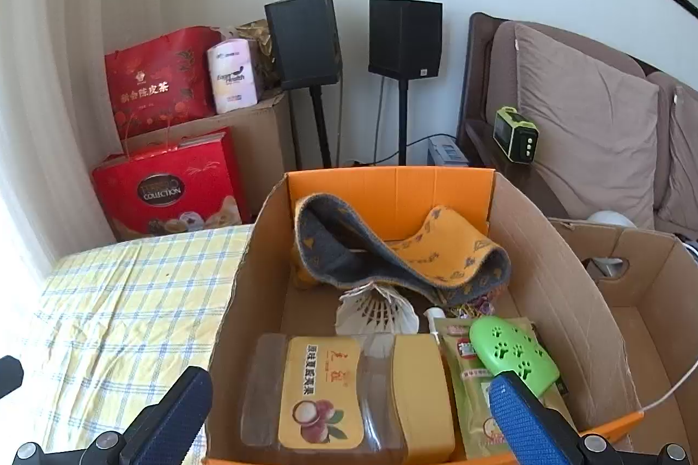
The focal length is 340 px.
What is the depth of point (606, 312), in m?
0.183
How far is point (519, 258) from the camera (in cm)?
31.0
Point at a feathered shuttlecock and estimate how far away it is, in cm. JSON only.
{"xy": [373, 307], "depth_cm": 26.4}
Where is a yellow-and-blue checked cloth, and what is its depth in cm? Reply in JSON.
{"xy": [125, 315], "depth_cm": 32.2}
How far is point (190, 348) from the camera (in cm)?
29.0
